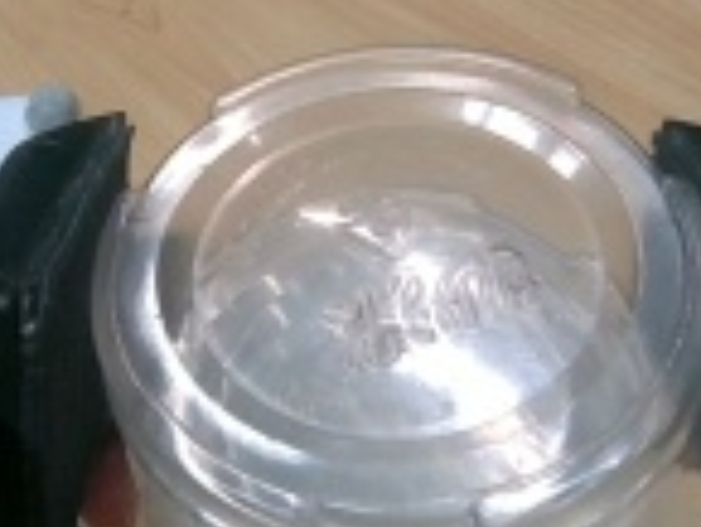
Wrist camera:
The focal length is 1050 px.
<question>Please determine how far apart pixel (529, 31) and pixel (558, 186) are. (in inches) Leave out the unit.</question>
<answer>13.6</answer>
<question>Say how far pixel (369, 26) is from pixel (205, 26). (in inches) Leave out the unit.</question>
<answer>2.7</answer>
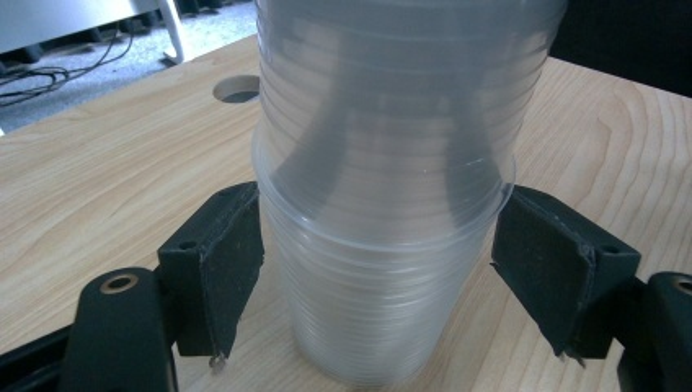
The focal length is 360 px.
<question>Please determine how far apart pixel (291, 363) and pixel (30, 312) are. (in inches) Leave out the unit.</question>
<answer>5.2</answer>
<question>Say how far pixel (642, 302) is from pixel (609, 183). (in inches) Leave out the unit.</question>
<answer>8.4</answer>
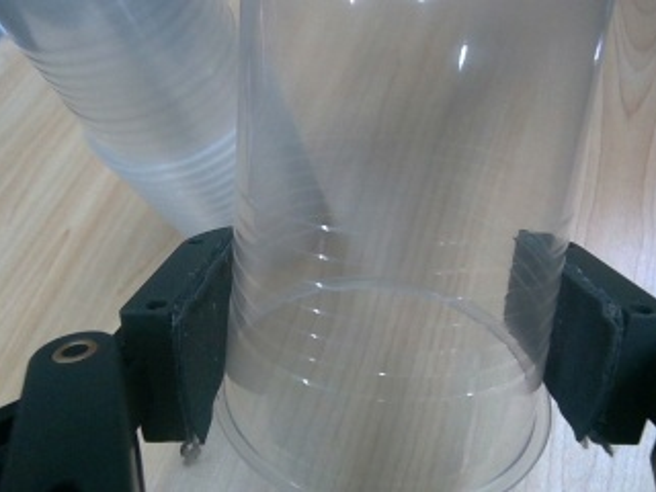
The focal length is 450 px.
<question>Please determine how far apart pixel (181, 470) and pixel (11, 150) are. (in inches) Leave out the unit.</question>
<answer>10.2</answer>
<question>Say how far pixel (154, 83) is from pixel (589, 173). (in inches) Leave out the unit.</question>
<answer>7.7</answer>
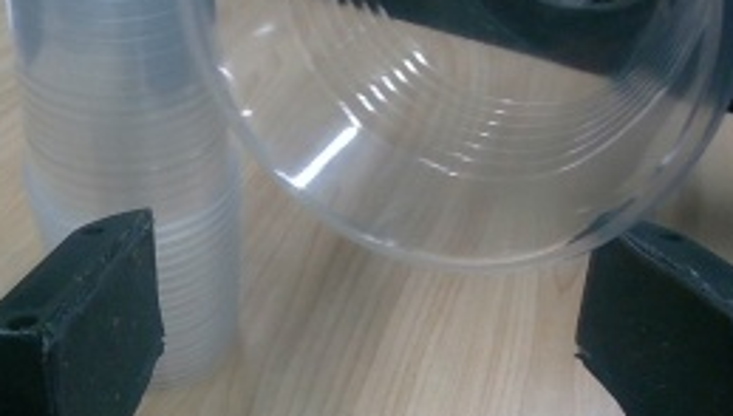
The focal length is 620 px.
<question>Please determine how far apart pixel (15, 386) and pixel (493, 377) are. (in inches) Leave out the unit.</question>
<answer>9.1</answer>
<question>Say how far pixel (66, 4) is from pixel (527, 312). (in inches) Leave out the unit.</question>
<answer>9.5</answer>
